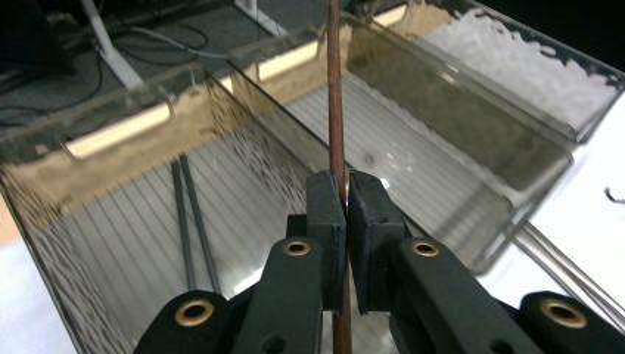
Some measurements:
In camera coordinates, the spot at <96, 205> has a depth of 26.4cm.
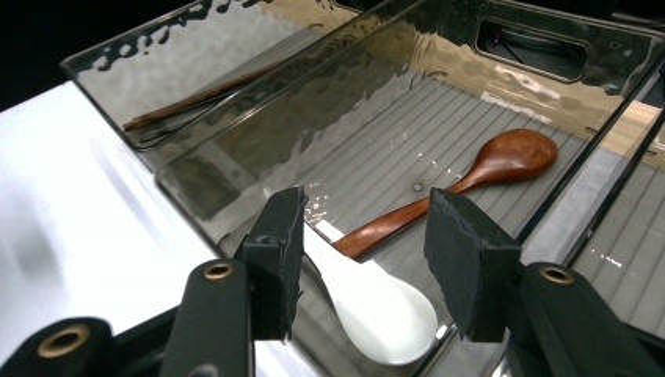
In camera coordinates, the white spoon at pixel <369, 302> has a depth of 17.4cm.
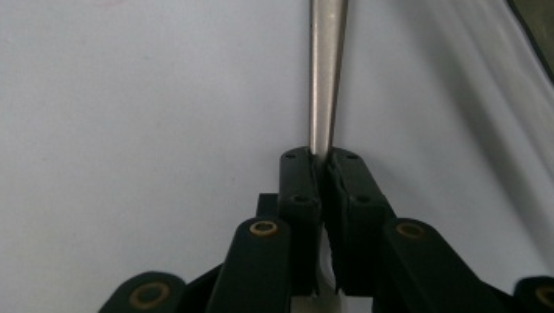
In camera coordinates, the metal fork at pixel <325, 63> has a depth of 9.3cm.
